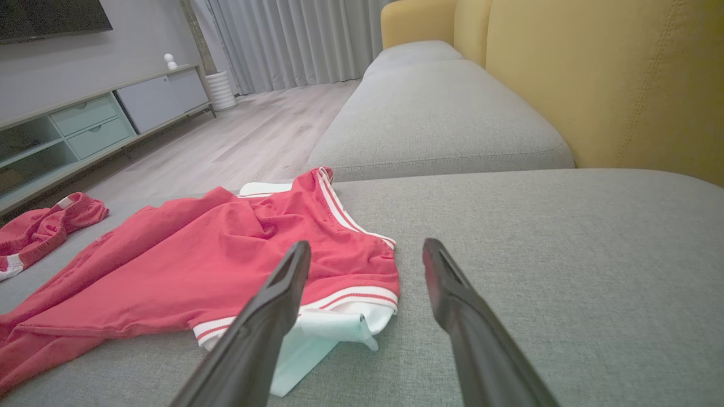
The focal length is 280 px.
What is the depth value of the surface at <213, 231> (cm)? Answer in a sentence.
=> The surface at <213, 231> is at a depth of 30.4 centimeters.
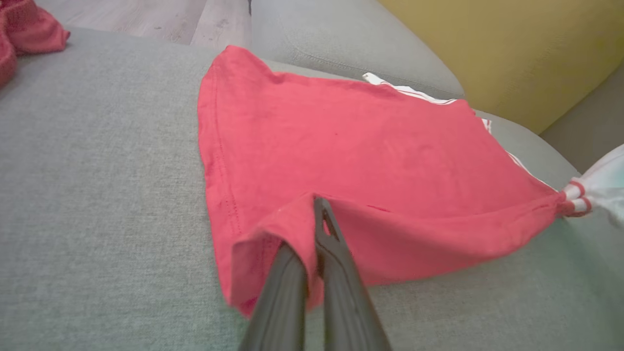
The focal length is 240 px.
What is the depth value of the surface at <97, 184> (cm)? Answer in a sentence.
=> The surface at <97, 184> is at a depth of 14.6 centimeters.
